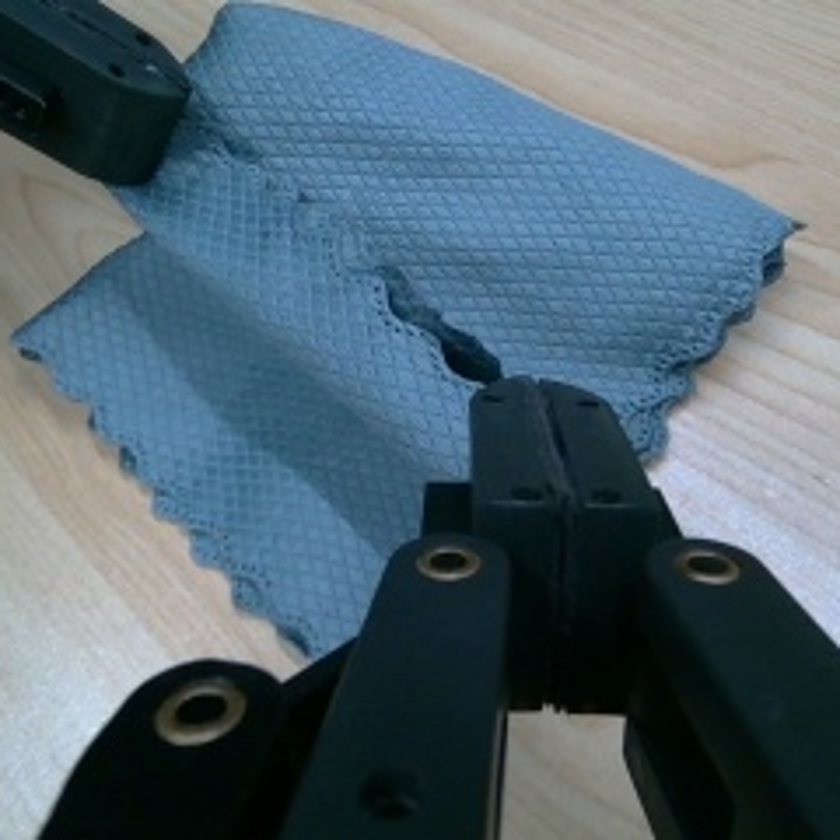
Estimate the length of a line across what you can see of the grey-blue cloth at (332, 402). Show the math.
Real size ≈ 11.1 cm
Edge pixels: (228, 567), (527, 98)
Size in pixels = √((527 - 228)² + (567 - 98)²) = 556 px
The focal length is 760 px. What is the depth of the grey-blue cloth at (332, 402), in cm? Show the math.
Distance from the camera = focal length · real size / size in pixels = 760 · 11.1 / 556 = 15.2 cm
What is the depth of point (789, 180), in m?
0.182
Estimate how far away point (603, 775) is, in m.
0.120
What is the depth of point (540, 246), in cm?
13.7
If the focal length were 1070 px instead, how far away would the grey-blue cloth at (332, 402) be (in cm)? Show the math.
Distance from the camera = focal length · real size / size in pixels = 1070 · 11.1 / 556 = 21.4 cm
